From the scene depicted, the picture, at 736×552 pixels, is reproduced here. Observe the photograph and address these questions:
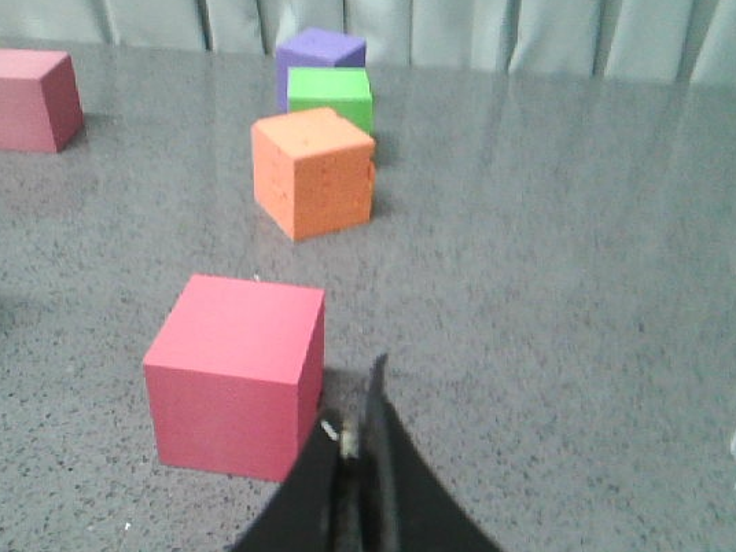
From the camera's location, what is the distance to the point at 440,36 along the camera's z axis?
723 mm

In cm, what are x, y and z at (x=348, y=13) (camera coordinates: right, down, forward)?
(-2.1, -27.9, 71.9)

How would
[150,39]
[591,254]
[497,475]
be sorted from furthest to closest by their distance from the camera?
[150,39] > [591,254] > [497,475]

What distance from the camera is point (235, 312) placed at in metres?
0.288

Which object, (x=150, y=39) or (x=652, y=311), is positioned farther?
(x=150, y=39)

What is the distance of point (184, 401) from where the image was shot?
269 mm

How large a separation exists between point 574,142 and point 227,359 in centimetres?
43.4

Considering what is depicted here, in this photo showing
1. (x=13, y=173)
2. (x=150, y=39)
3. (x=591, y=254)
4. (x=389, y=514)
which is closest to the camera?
(x=389, y=514)

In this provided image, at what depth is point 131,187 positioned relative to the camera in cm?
49.0

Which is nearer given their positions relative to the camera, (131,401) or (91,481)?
(91,481)

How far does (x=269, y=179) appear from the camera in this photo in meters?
0.449

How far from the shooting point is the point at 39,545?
0.260 m

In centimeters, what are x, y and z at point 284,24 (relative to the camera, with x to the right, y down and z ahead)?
(-9.0, -27.2, 72.8)

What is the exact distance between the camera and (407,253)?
442mm

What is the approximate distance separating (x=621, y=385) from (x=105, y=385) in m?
0.260

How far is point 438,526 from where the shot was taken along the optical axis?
0.077 meters

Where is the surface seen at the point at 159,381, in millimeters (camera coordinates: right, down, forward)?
(-82, 41, 264)

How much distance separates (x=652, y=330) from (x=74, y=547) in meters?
0.313

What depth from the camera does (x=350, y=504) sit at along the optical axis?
0.094 m

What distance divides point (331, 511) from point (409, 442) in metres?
0.020

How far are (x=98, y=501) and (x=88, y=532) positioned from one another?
1.4cm

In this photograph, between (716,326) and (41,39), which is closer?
(716,326)

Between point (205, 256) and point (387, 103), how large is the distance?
29.7 centimetres
